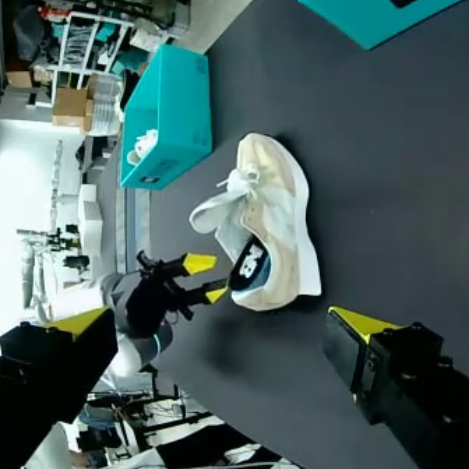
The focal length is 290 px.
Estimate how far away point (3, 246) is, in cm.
373.8
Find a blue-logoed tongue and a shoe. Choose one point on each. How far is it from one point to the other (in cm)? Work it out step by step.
Blue-logoed tongue: pixel (250, 272), depth ≈ 38.4 cm
Shoe: pixel (256, 218), depth ≈ 38.6 cm
Gap in the image plane ≈ 7.3 cm
Depth gap = 38.6 - 38.4 = 0.2 cm
Distance = sqrt(gap in the image plane^2 + depth gap^2) = sqrt(7.3^2 + 0.2^2) = 7.3 cm
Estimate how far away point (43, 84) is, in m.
4.164
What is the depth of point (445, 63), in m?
0.237
